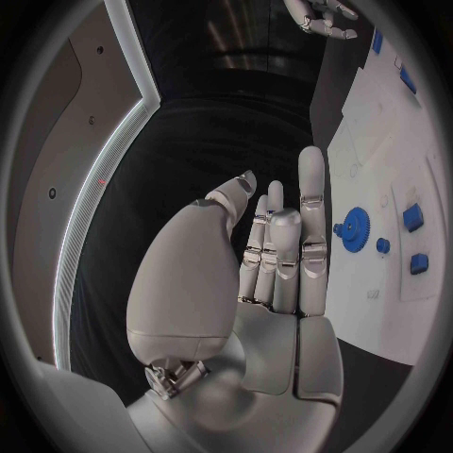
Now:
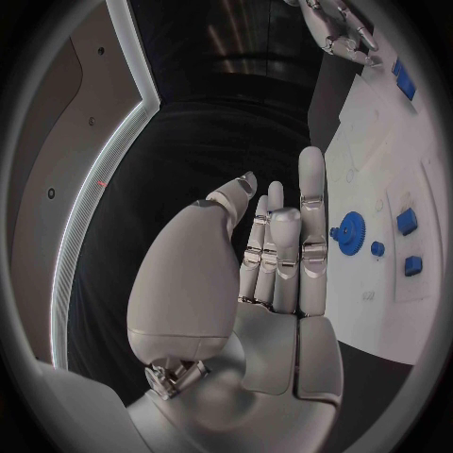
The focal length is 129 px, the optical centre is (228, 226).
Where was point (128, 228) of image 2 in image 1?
[129, 227]
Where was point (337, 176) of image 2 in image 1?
[340, 172]
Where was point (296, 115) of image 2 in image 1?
[298, 111]
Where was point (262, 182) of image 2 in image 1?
[264, 180]
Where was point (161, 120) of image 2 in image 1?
[162, 117]
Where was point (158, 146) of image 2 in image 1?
[158, 144]
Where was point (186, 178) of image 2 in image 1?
[187, 176]
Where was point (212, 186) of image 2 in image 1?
[213, 184]
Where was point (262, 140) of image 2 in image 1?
[264, 136]
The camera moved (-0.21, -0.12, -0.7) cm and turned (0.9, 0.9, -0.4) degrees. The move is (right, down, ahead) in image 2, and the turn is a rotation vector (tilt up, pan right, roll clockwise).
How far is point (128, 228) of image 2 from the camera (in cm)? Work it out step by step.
In image 1: (129, 227)
Lens distortion: too large to triangulate
Estimated depth ≈ 67.1 cm
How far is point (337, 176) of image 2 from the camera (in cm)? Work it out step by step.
In image 1: (340, 172)
Lens distortion: too large to triangulate
Estimated depth ≈ 23.2 cm
